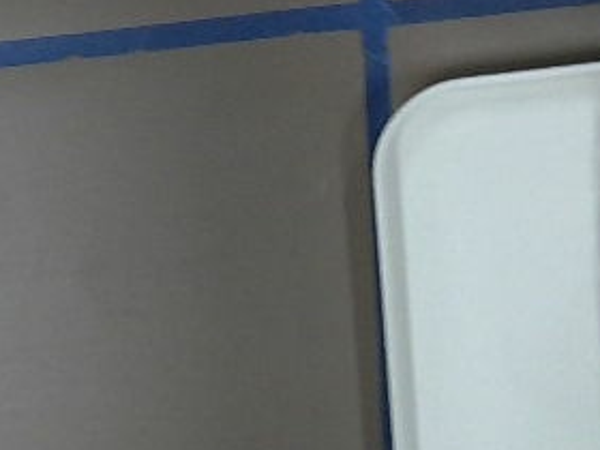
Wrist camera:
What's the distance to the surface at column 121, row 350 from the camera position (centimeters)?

41.3 cm

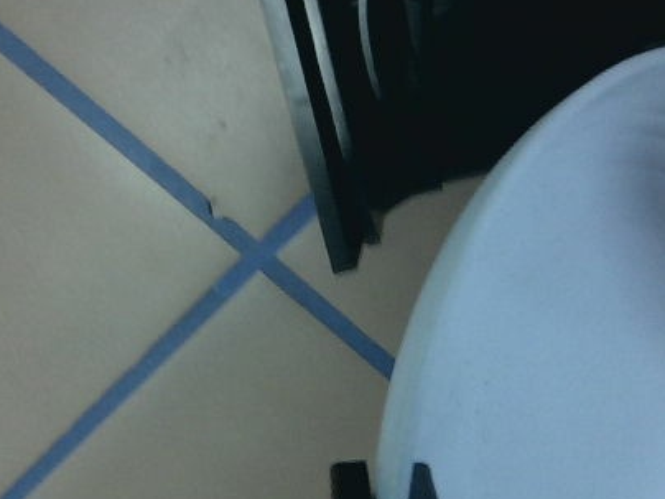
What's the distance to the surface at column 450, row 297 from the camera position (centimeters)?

14.3 cm

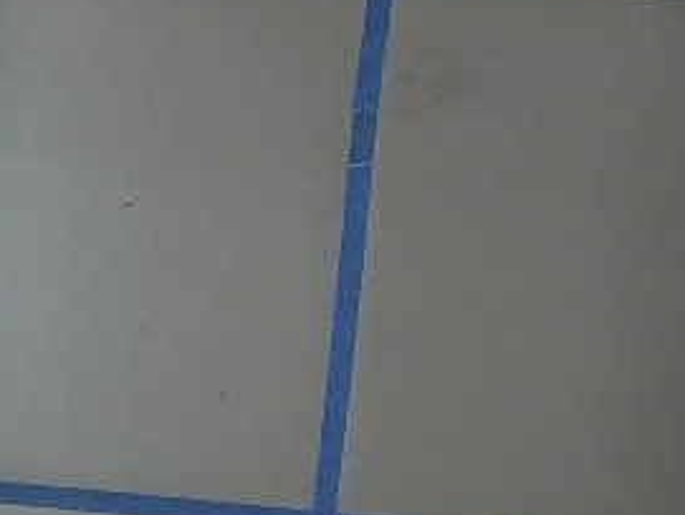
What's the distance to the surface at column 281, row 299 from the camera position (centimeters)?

48.8 cm

